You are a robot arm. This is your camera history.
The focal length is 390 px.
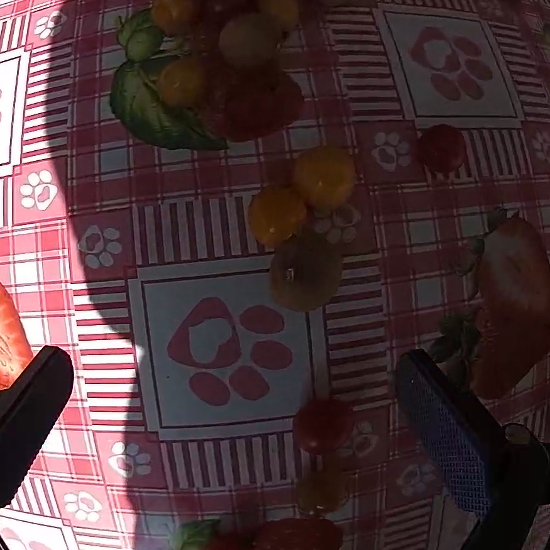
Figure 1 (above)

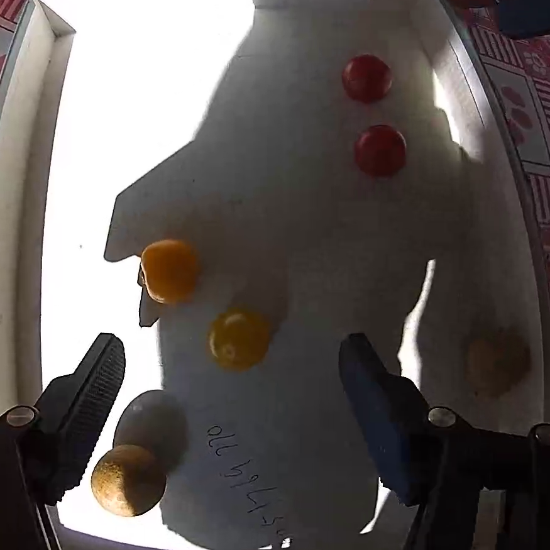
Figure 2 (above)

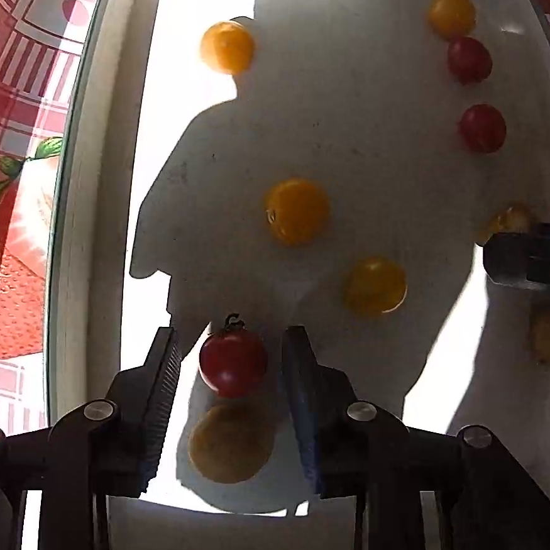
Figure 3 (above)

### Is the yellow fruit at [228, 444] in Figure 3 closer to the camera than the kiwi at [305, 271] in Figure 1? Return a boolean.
true

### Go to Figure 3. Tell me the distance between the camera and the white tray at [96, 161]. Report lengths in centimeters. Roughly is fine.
about 13 cm

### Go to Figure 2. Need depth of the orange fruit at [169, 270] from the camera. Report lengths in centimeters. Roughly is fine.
about 13 cm

